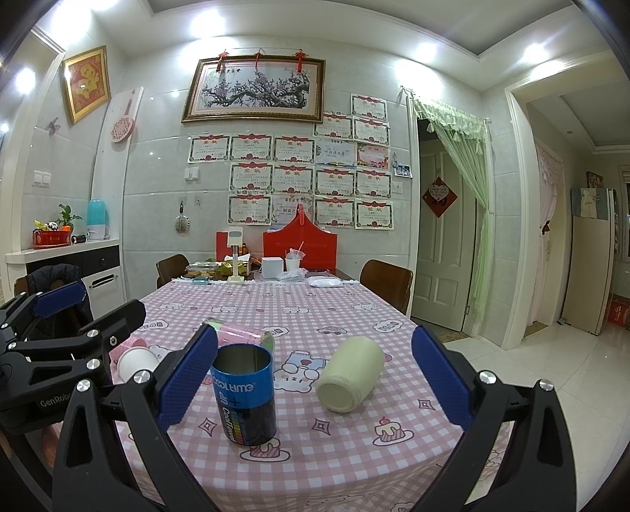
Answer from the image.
From this vantage point, how far off is the pale green cup? In feet, please. A rough figure will do. -> 1 ft
Depth of the spot at pixel [176, 120] from the viewer? In feet, please. A rough figure will do. -> 4 ft
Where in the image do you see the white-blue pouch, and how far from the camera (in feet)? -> not in the image
What's the depth to the spot at pixel [413, 206]? In feet, please. A rough figure will do. -> 5 ft
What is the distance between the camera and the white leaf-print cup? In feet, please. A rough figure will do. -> white leaf-print cup not found
